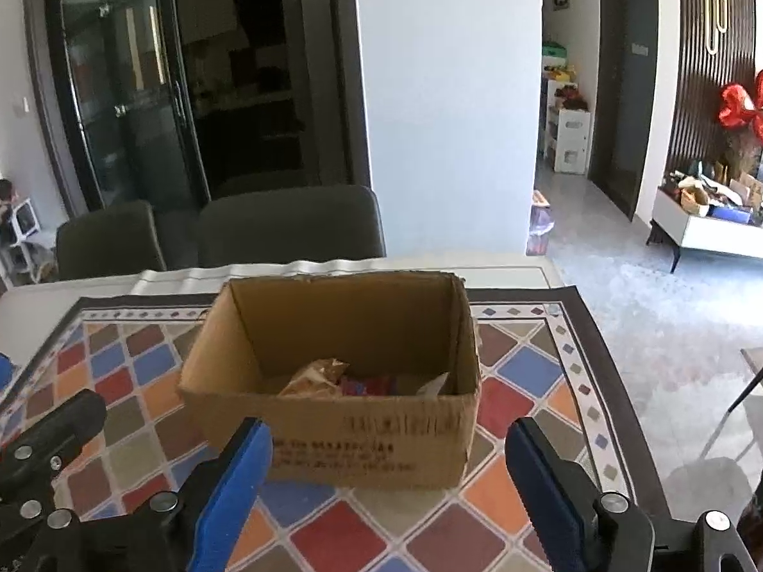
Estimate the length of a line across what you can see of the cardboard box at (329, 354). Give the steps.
Physical size ≈ 19.4 cm
Opposite edges: (329, 276), (329, 483)
Size in pixels = 483 − 276 = 207 px
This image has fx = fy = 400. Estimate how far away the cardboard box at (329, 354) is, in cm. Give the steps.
Distance = focal length × physical size ÷ size in pixels = 400 × 19.4 ÷ 207 = 37.5 cm
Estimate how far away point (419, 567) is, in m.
0.290
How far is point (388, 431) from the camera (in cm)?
27.8
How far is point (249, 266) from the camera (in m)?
0.694
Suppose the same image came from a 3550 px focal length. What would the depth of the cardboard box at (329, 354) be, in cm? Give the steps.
Distance = focal length × physical size ÷ size in pixels = 3550 × 19.4 ÷ 207 = 332.7 cm
